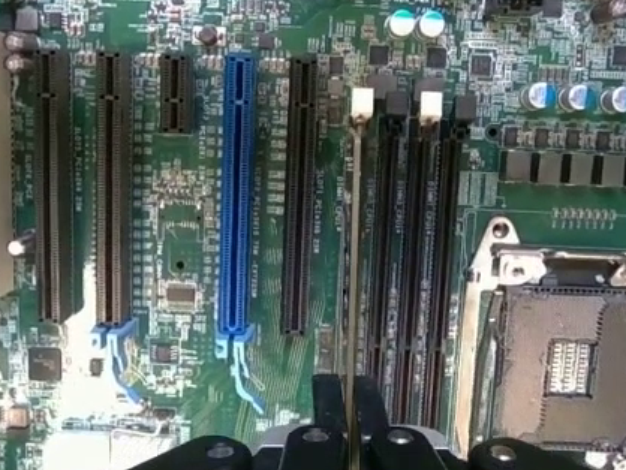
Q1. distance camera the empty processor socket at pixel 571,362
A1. 20.6cm

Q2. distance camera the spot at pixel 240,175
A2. 18.9cm

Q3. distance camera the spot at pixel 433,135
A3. 18.5cm

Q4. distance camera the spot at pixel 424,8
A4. 18.8cm

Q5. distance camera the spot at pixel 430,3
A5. 18.8cm

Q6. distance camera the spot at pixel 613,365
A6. 20.6cm

